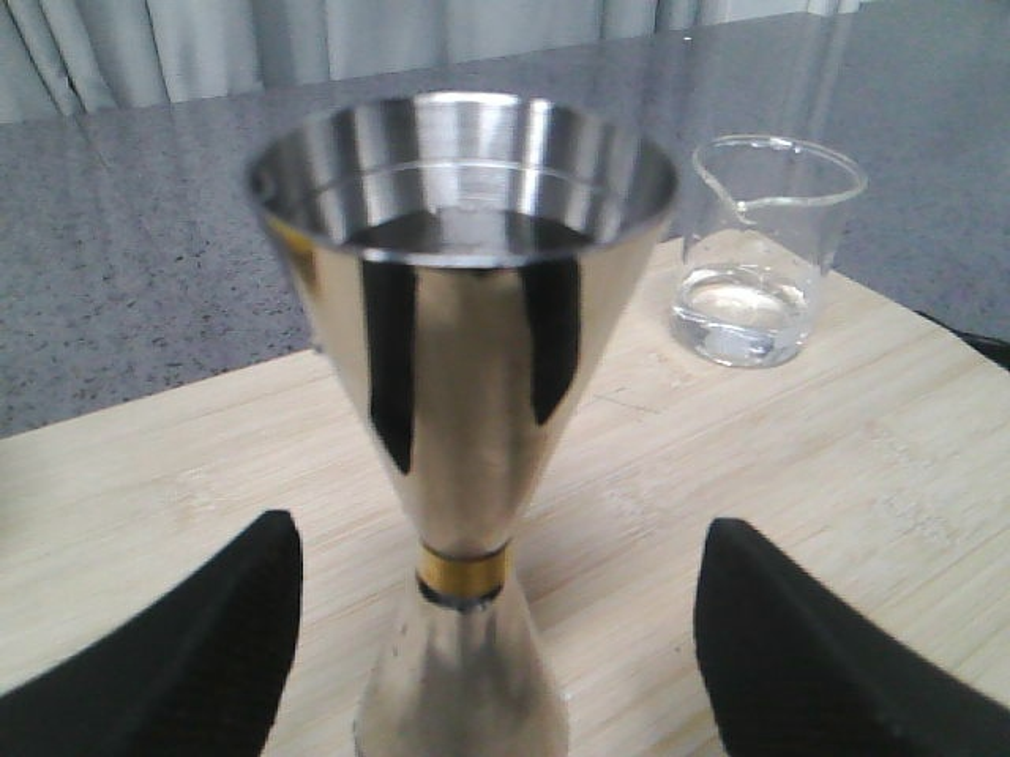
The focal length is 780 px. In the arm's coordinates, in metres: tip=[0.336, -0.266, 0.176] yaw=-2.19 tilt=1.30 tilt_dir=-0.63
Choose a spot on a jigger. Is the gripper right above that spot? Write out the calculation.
Jigger: at (464, 235)
Going straight down, the gripper lands at: (503, 567)
Error right in the picture ≈ -0.008 m
Error up in the picture ≈ 0.015 m
Picture right, in the arm's axes = (cos(yaw), sin(yaw)) = (cos(-2.19), sin(-2.19)) = (-0.580, -0.814)
Picture up, in the arm's axes = (-sin(yaw), cos(yaw)) = (0.814, -0.580)
Move = error right × picture right + error up × picture up = -0.008 × (-0.580, -0.814) + 0.015 × (0.814, -0.580) = (0.017, -0.002) m
Target = tip + move = (0.336, -0.266) + (0.017, -0.002) = (0.353, -0.268) m
Length of the move = √(0.017² + (-0.002)²) = 0.017 m
Lined up (within 0.02 m)? 0.017 < 0.02, so yes
